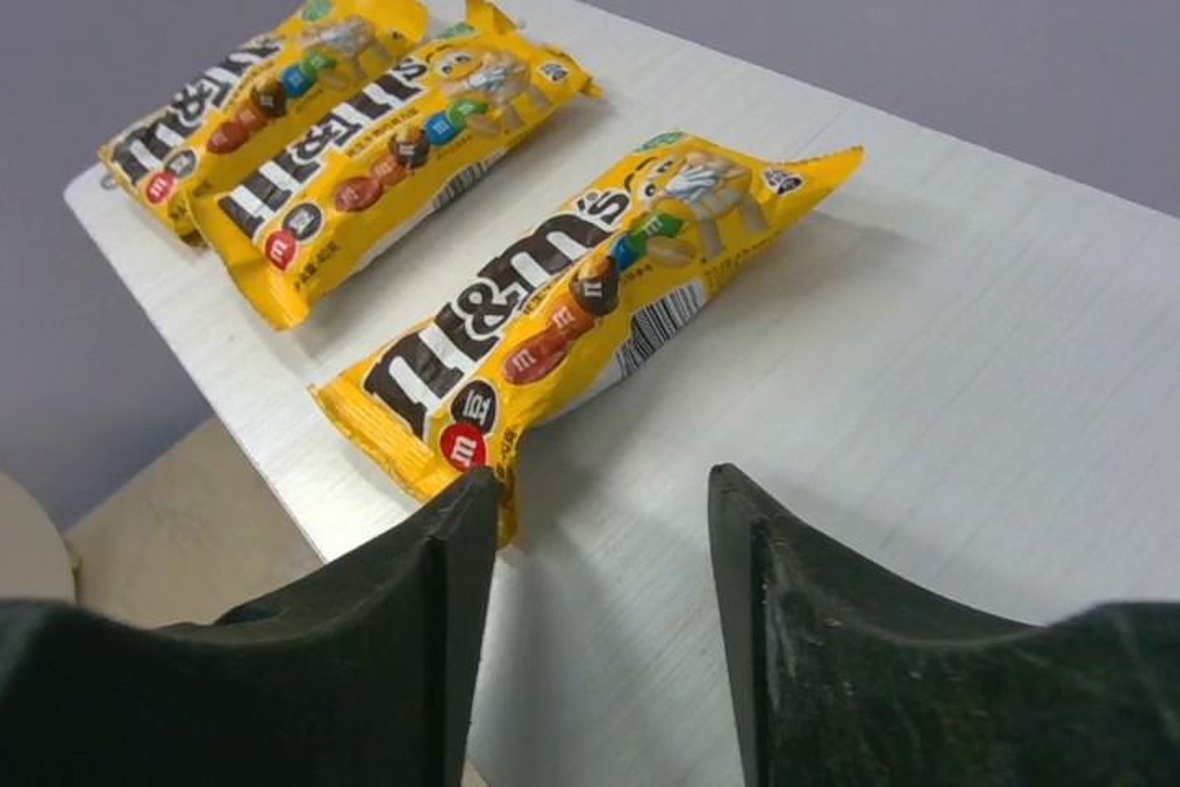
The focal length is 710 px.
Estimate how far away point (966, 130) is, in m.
0.32
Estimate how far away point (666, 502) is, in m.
0.15
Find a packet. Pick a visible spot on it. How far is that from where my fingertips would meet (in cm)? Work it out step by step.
Where the fingertips would meet: at (603, 478), depth ≈ 15.0 cm
Packet: at (590, 291), depth ≈ 15.3 cm
Forward = object depth - fingertip depth = 15.3 - 15.0 = 0.3 cm
Right of the fingertips ≈ -0.3 cm
Down from the fingertips ≈ -4.0 cm
Total distance = √(forward² + right² + down²) = √(0.3² + (-0.3)² + (-4.0)²) = 4.0 cm
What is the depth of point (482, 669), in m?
0.14
